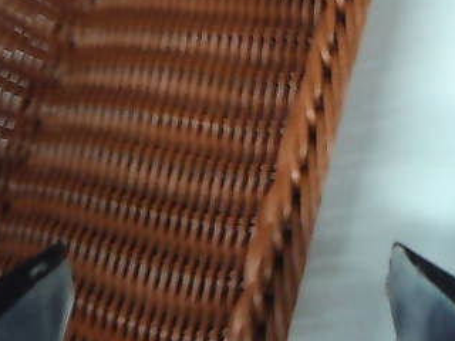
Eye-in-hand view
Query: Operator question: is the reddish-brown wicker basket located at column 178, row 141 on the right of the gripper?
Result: nope
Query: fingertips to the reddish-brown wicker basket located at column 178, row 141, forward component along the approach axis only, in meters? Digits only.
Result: 0.159
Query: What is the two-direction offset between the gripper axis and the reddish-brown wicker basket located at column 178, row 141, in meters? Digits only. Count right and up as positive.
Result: [-0.024, -0.032]
